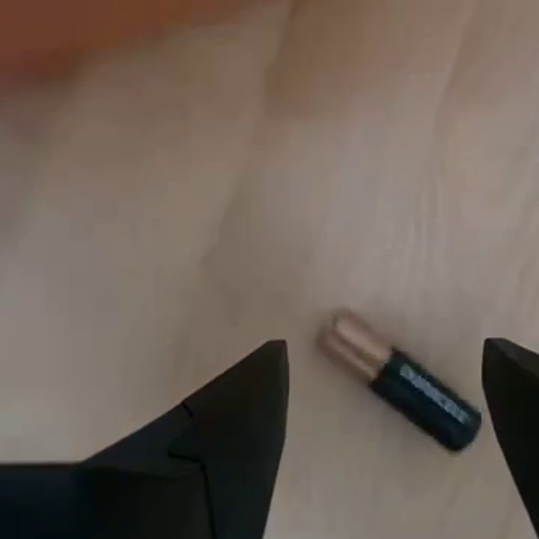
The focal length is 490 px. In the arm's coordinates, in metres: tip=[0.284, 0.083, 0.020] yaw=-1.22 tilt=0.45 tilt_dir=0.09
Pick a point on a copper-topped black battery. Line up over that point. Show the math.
Copper-topped black battery: at (398, 377)
Spot straight below the gripper: (368, 351)
Gap right in the image ≈ 0.007 m
Gap up in the image ≈ -0.006 m
Image right, in the arm's axes = (cos(yaw), sin(yaw)) = (cos(-1.22), sin(-1.22)) = (0.344, -0.939)
Image up, in the arm's axes = (-sin(yaw), cos(yaw)) = (0.939, 0.344)
Move = gap right * image right + gap up * image up = 0.007 * (0.344, -0.939) + (-0.006) * (0.939, 0.344) = (-0.003, -0.009) m
Goal = tip + move = (0.284, 0.083) + (-0.003, -0.009) = (0.281, 0.074) m
Distance to move = sqrt((-0.003)^2 + (-0.009)^2) = 0.009 m
Lined up before moving (within 0.02 m)? 0.009 < 0.02, so yes
